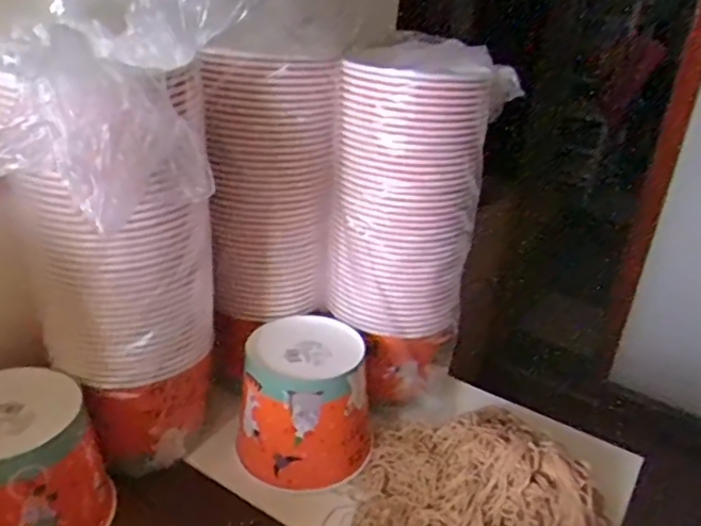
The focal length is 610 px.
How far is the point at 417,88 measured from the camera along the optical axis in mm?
602

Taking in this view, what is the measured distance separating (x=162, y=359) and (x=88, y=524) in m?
0.164

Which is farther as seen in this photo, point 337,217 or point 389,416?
point 389,416

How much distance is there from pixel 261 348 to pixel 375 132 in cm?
26.4

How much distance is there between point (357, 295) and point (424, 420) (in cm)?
19.8

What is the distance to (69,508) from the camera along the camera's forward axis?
1.831 ft

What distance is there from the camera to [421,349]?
756 millimetres

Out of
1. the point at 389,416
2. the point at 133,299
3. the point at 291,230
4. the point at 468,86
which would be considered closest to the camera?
the point at 133,299

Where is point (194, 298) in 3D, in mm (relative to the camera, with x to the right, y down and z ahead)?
(-156, 36, 613)

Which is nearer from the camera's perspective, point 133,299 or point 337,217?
point 133,299

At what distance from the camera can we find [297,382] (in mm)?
639

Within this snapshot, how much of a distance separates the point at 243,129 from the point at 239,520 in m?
0.411

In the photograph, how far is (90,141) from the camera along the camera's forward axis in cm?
41.7

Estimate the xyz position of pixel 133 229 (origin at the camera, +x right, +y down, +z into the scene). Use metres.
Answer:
(-0.187, -0.029, 0.529)

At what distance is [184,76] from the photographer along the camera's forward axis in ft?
1.692

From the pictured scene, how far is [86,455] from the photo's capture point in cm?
58.6

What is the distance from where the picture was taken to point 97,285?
0.547 m

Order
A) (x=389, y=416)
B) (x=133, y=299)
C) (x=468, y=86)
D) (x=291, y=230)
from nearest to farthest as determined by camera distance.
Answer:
(x=133, y=299) → (x=468, y=86) → (x=291, y=230) → (x=389, y=416)

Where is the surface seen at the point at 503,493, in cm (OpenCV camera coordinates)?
(15.3, 23.1, 61.5)

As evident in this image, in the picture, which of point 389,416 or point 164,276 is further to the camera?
point 389,416

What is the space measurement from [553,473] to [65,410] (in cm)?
48.6

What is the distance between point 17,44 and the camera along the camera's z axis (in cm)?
46.8

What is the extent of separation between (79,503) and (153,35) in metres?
0.424
